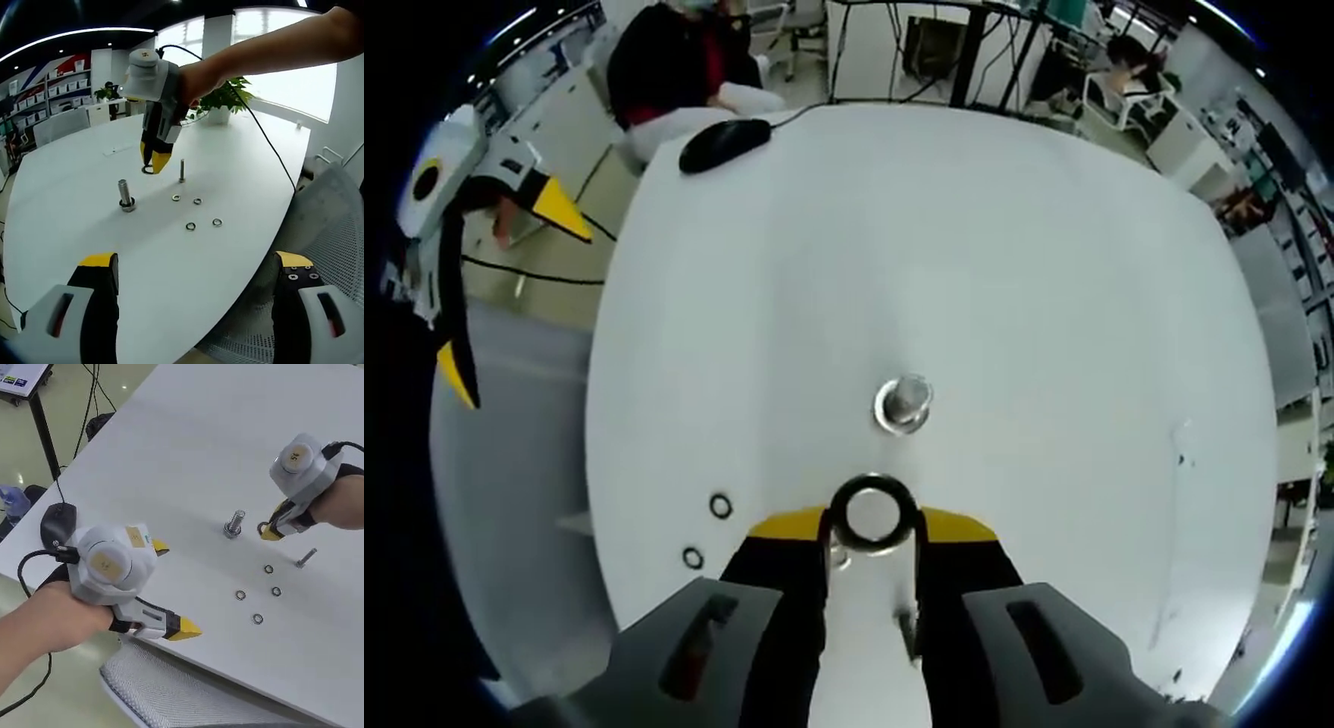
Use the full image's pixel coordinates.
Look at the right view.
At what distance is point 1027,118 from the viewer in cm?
122.0

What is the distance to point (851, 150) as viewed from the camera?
278 mm

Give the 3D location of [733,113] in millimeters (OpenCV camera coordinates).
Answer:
(-357, -727, 637)

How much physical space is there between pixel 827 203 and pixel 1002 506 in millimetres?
283

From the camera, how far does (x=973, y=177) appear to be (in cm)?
27.2

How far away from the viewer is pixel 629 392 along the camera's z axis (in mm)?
214

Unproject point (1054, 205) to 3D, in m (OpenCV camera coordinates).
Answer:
(0.211, -0.180, 0.269)

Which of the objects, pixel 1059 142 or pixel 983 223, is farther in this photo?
pixel 1059 142

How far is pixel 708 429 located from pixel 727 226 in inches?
6.95

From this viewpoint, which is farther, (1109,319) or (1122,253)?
(1122,253)

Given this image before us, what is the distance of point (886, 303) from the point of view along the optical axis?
23.4 centimetres

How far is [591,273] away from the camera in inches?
34.81

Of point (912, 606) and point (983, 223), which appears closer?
point (912, 606)

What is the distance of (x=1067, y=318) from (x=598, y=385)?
416 mm

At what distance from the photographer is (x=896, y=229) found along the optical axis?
0.25 m

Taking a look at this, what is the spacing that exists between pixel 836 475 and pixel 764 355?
0.10 meters

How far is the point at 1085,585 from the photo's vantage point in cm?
17.8

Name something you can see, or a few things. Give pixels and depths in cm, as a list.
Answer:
- large washer (872, 514): 19.7 cm
- large bolt (902, 403): 16.2 cm
